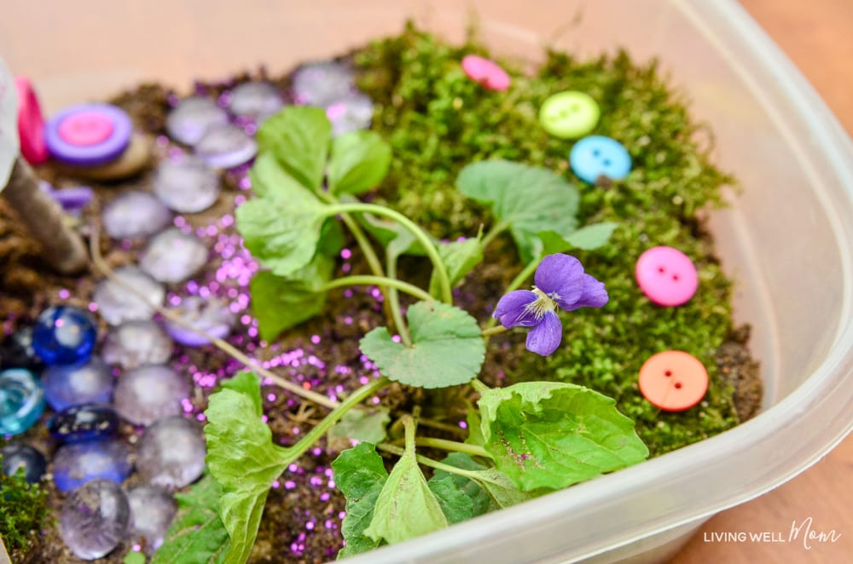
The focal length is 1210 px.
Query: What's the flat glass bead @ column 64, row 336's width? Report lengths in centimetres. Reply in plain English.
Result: About 1.6 cm, judging by the image.
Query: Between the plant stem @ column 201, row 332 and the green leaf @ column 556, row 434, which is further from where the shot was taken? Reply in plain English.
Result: That would be the plant stem.
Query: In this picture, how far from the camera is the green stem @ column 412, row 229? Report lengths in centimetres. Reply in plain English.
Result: Approximately 26.7 cm.
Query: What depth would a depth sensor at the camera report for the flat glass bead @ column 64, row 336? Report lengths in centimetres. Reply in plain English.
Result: I'd estimate 28.7 cm.
